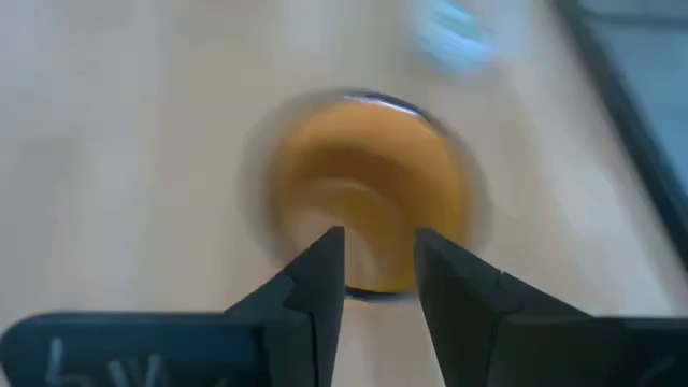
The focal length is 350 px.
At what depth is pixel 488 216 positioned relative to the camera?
0.28 meters

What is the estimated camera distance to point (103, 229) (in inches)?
8.69

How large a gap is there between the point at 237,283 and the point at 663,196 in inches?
14.40

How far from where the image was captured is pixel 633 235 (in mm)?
296

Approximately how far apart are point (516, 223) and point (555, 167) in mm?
77

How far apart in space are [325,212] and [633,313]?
9.99 inches

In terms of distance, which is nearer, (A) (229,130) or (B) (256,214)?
(B) (256,214)

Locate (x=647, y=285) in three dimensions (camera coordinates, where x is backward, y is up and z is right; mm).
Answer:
(-278, -74, 246)

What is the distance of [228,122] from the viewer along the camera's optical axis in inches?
10.67

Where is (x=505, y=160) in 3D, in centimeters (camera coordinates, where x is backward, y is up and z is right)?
(-30.6, 3.0, 14.3)

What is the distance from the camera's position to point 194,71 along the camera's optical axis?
0.28 metres

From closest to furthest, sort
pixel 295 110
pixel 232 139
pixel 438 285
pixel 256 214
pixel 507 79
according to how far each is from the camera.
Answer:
pixel 438 285
pixel 256 214
pixel 232 139
pixel 295 110
pixel 507 79

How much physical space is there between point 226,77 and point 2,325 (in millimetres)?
215

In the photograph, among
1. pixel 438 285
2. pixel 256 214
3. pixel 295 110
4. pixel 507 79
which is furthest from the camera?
pixel 507 79

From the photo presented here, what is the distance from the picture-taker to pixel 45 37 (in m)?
0.27

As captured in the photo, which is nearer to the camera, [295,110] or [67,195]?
[67,195]

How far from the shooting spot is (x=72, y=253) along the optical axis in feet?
0.69

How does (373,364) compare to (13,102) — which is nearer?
(373,364)

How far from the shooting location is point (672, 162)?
315mm

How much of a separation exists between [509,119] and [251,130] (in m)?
0.24

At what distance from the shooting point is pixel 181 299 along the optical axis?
21.2cm

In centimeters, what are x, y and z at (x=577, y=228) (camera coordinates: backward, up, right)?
(-28.9, -2.9, 19.7)

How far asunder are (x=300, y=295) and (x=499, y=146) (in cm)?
29.5
